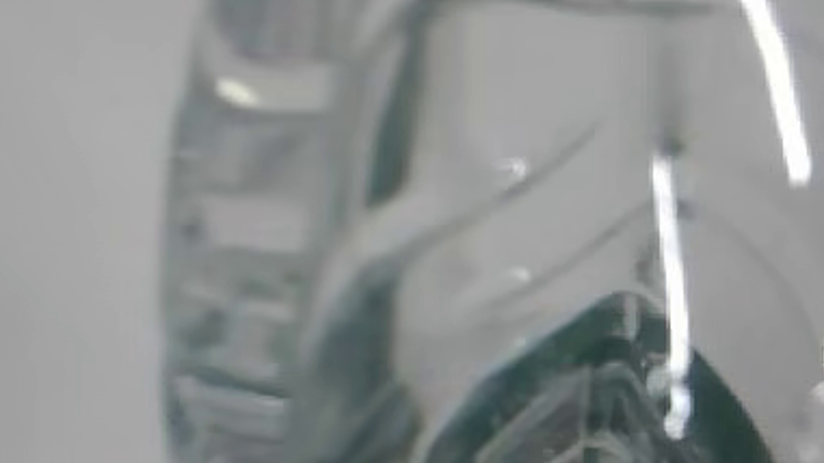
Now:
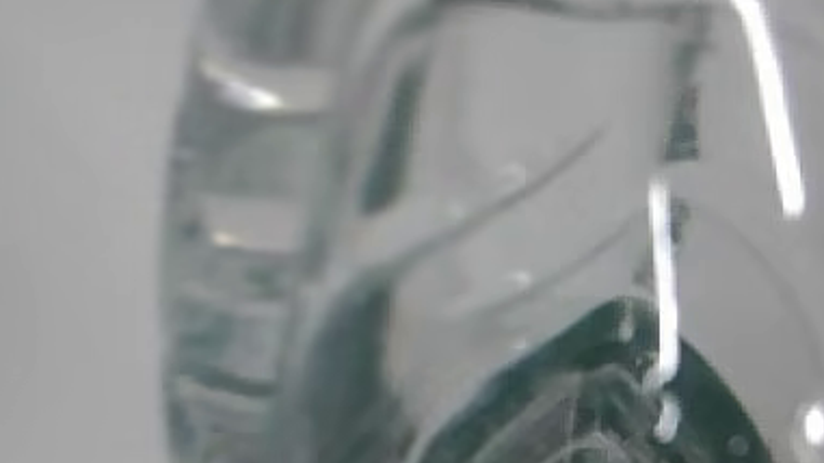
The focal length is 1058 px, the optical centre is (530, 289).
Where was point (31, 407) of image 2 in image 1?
[61, 426]
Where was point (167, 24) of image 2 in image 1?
[168, 38]
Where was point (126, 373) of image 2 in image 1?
[152, 386]
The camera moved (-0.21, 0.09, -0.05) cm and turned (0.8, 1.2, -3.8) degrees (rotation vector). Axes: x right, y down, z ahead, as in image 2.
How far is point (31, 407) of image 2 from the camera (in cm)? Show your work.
Same point in image 1: (61, 426)
Lens distortion: small
With the camera's turn undone = (61, 426) rotated by (-0.8, -1.2, 3.8) degrees = (25, 410)
Parallax in x = 25 − 31 = -6 px, too small to triangulate
Depth by eye ≈ 38.9 cm
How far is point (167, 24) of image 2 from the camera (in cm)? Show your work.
Same point in image 1: (168, 38)
Lens distortion: small
With the camera's turn undone = (168, 38) rotated by (-0.8, -1.2, 3.8) degrees = (161, 28)
Parallax in x = 161 − 167 = -6 px, too small to triangulate
Depth by eye ≈ 37.5 cm
